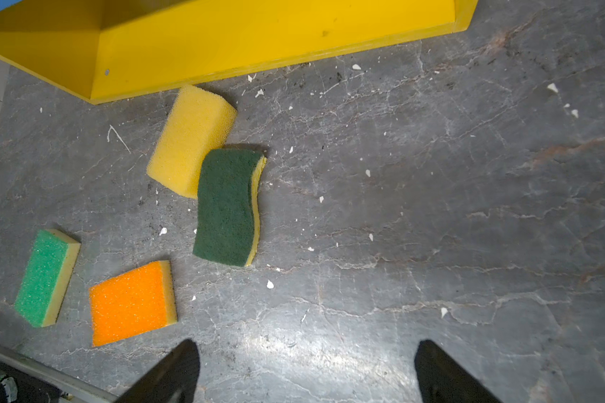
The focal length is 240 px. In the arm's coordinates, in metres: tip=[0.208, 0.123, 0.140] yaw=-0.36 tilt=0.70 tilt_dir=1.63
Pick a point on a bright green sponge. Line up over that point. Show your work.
Bright green sponge: pixel (46, 277)
Going straight down, the gripper lands at: (352, 296)
Offset right in the picture ≈ -0.424 m
Offset up in the picture ≈ 0.008 m
Picture right, in the arm's axes = (cos(yaw), sin(yaw)) = (cos(-0.36), sin(-0.36)) = (0.936, -0.352)
Picture up, in the arm's axes = (-sin(yaw), cos(yaw)) = (0.352, 0.936)
Move = offset right × picture right + offset up × picture up = -0.424 × (0.936, -0.352) + 0.008 × (0.352, 0.936) = (-0.394, 0.157) m
New position = tip + move = (0.208, 0.123) + (-0.394, 0.157) = (-0.186, 0.280) m
Length of the move = √((-0.394)² + 0.157²) = 0.424 m
Lined up before moving (within 0.02 m)? 0.424 ≥ 0.02, so no
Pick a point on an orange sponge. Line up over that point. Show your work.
Orange sponge: pixel (129, 301)
Going straight down, the gripper lands at: (352, 296)
Offset right in the picture ≈ -0.253 m
Offset up in the picture ≈ -0.013 m
Picture right, in the arm's axes = (cos(yaw), sin(yaw)) = (cos(-0.36), sin(-0.36)) = (0.936, -0.352)
Picture up, in the arm's axes = (-sin(yaw), cos(yaw)) = (0.352, 0.936)
Move = offset right × picture right + offset up × picture up = -0.253 × (0.936, -0.352) + (-0.013) × (0.352, 0.936) = (-0.241, 0.077) m
New position = tip + move = (0.208, 0.123) + (-0.241, 0.077) = (-0.033, 0.200) m
Length of the move = √((-0.241)² + 0.077²) = 0.253 m
Lined up before moving (within 0.02 m)? 0.253 ≥ 0.02, so no
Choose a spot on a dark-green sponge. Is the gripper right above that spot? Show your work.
Dark-green sponge: pixel (227, 207)
Going straight down, the gripper lands at: (352, 296)
Offset right in the picture ≈ -0.120 m
Offset up in the picture ≈ 0.081 m
Picture right, in the arm's axes = (cos(yaw), sin(yaw)) = (cos(-0.36), sin(-0.36)) = (0.936, -0.352)
Picture up, in the arm's axes = (-sin(yaw), cos(yaw)) = (0.352, 0.936)
Move = offset right × picture right + offset up × picture up = -0.120 × (0.936, -0.352) + 0.081 × (0.352, 0.936) = (-0.084, 0.118) m
New position = tip + move = (0.208, 0.123) + (-0.084, 0.118) = (0.124, 0.241) m
Length of the move = √((-0.084)² + 0.118²) = 0.145 m
Lined up (within 0.02 m)? 0.145 ≥ 0.02, so no
